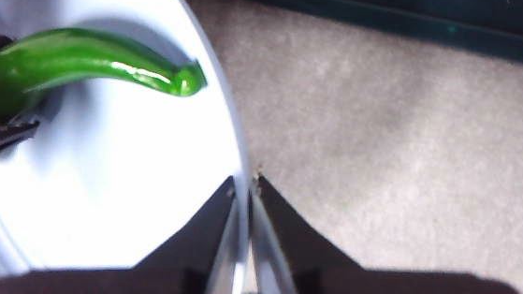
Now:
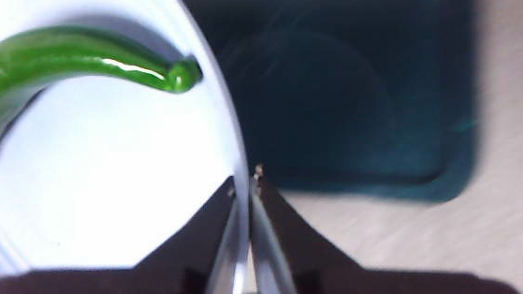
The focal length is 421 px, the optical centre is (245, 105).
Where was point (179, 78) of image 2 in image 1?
moved
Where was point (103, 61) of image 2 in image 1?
moved
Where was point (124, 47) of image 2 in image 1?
moved
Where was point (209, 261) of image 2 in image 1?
on the gripper
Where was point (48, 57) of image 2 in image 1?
moved
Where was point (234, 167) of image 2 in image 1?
moved
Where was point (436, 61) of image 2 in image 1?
out of view
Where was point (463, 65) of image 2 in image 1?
out of view
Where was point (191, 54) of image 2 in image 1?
moved
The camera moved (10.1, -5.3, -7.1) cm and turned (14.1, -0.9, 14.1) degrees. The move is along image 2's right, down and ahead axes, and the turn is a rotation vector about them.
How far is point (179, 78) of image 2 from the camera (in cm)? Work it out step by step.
In image 1: it moved, so can't triangulate
Estimated depth ≈ 13.3 cm
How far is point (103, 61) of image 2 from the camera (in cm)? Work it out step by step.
In image 1: it moved, so can't triangulate
Estimated depth ≈ 14.6 cm
